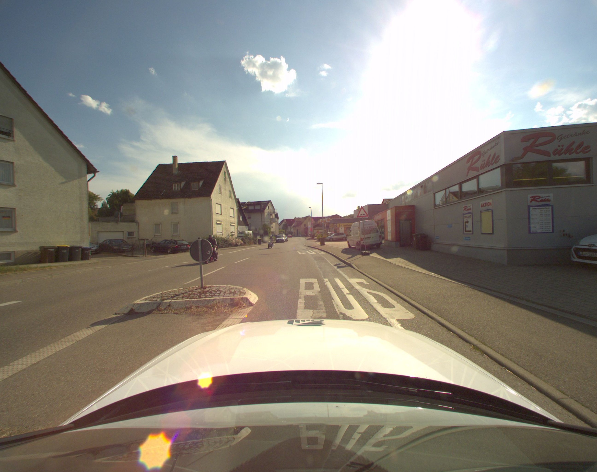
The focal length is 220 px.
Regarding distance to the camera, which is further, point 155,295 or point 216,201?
point 216,201

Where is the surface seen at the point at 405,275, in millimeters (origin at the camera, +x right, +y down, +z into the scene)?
(3545, 1403, 7683)

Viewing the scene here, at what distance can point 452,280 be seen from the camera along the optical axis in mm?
6613

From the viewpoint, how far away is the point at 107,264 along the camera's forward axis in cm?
1249

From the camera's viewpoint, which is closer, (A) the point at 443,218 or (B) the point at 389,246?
(A) the point at 443,218

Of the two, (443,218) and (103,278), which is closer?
(103,278)

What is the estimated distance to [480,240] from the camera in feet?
31.1

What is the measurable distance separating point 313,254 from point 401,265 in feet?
29.8

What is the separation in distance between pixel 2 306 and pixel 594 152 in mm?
17451

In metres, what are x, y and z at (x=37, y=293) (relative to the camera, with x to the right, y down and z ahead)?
(-7.50, 1.63, 6.33)

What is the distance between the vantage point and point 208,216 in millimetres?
28800

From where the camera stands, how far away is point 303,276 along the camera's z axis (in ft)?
27.7

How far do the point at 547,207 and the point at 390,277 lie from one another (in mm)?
5995

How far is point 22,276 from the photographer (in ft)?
28.2

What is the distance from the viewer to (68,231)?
15.5 metres

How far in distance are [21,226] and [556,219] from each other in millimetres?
26363

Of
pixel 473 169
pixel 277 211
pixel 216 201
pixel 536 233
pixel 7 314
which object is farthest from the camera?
pixel 277 211

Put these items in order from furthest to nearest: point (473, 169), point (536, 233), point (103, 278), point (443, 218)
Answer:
point (443, 218) > point (473, 169) > point (103, 278) > point (536, 233)

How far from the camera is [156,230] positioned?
29099 mm

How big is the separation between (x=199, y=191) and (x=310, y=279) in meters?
25.9

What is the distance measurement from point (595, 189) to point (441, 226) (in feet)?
19.1

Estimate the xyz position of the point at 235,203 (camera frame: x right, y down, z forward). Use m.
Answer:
(-11.44, -5.16, 37.99)

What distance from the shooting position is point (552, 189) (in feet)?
25.4
